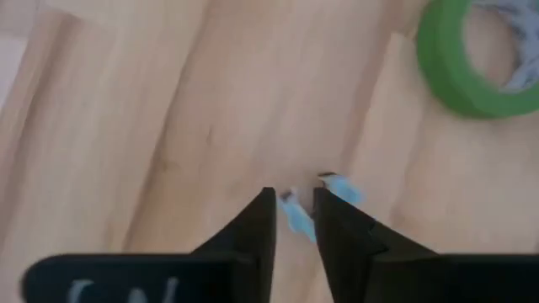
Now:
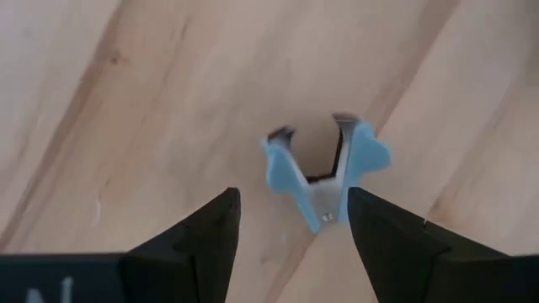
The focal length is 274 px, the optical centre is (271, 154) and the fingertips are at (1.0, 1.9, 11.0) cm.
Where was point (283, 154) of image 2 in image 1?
[296, 207]
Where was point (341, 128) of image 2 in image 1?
[323, 181]
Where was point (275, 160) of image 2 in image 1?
[292, 212]
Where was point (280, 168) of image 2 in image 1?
[295, 216]
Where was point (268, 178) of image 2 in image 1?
[289, 225]
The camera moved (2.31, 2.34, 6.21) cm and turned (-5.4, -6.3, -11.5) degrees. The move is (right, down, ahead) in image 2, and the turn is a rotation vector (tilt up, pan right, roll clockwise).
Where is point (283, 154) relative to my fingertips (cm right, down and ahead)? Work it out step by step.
In image 1: (296, 207)
Lens distortion: small
Without the rotation = (296, 207) rotated by (5.4, 6.3, 11.5) degrees = (317, 188)
Shift in x = 317 - 283 = 34 px
Pixels from centre = 317 - 271 = 46 px
Depth = (focal length · move right - pixels from centre · move ahead) / shift = (274 · 2.31 - 46 · 6.21) / 34 = (632.94 - 285.66) / 34 = 347.28 / 34 = 10.2 cm
Right of the camera = (x - centre x) · depth / focal length = (283 - 271) · 10.2 / 274 = 0.4 cm
Down from the camera = (y - centre y) · depth / focal length = (154 - 154) · 10.2 / 274 = 0.0 cm
Offset = (right, down, depth) - fingertips = (0.4, 0.0, 10.2) - (1.0, 1.9, 11.0) = (-0.6, -1.9, -0.8) cm
Between the fingers? no
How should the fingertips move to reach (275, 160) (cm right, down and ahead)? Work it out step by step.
In image 1: (292, 212)
Lens distortion: small
Without the rotation = (292, 212) rotated by (5.4, 6.3, 11.5) degrees = (312, 192)
Shift in x = 312 - 275 = 37 px
Pixels from centre = 312 - 271 = 41 px
Depth = (focal length · move right - pixels from centre · move ahead) / shift = (274 · 2.31 - 41 · 6.21) / 37 = (632.94 - 254.61) / 37 = 378.33 / 37 = 10.2 cm
Right of the camera = (x - centre x) · depth / focal length = (275 - 271) · 10.2 / 274 = 0.1 cm
Down from the camera = (y - centre y) · depth / focal length = (160 - 154) · 10.2 / 274 = 0.2 cm
Offset = (right, down, depth) - fingertips = (0.1, 0.2, 10.2) - (1.0, 1.9, 11.0) = (-0.9, -1.7, -0.8) cm
Between the fingers? no
